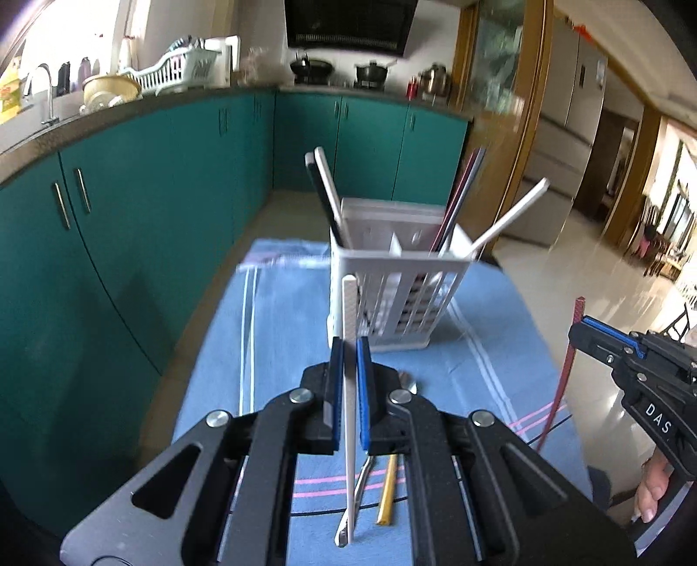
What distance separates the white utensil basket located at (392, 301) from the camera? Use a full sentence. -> The distance from the camera to the white utensil basket located at (392, 301) is 28.4 cm.
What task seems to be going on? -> Sticks that look like chopsticks are being sorted into a container.
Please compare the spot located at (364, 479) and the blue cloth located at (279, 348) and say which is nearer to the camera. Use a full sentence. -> Of the spot located at (364, 479) and the blue cloth located at (279, 348), the lower depth value goes to the spot located at (364, 479).
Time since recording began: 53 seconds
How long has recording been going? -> Recording has been going for 53 seconds.
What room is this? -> It is a kitchen.
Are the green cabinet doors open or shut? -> Shut
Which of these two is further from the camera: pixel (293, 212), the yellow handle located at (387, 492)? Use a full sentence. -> Comparing pixel (293, 212) with the yellow handle located at (387, 492), the object at greater depth is pixel (293, 212).
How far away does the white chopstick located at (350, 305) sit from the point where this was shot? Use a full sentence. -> Relative to the camera, the white chopstick located at (350, 305) sits at a depth of 11.6 cm.
